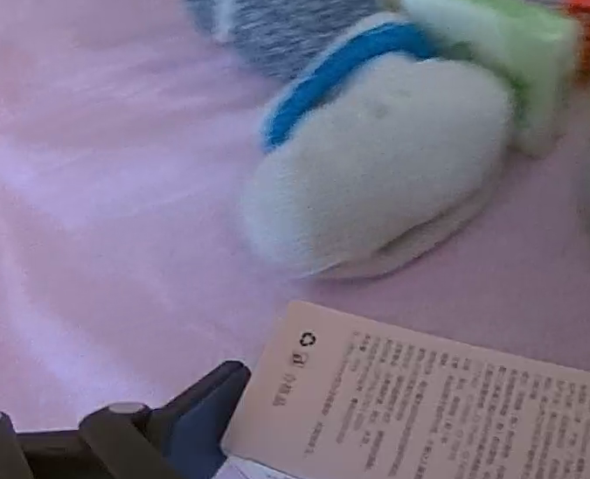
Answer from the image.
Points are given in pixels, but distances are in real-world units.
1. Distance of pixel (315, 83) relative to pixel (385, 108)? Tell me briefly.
Somewhere around 30 mm.
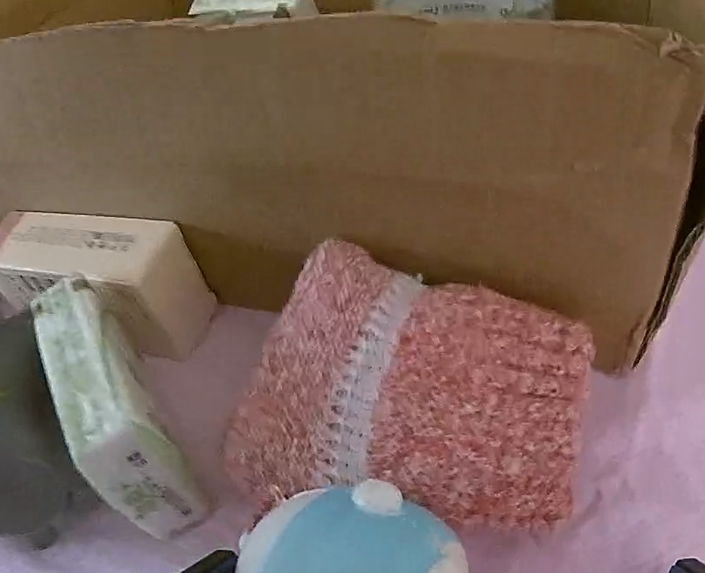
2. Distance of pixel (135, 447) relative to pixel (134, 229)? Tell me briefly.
Somewhere around 77 mm.
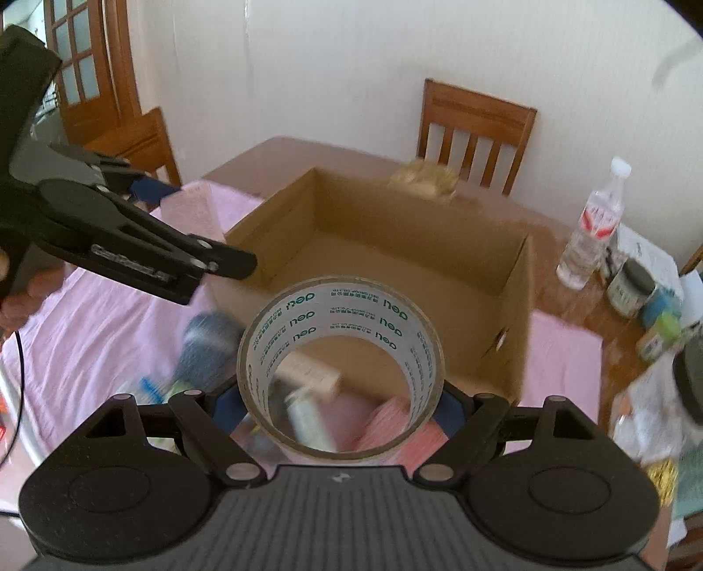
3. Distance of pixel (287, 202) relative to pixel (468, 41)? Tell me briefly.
Somewhere around 933 mm.
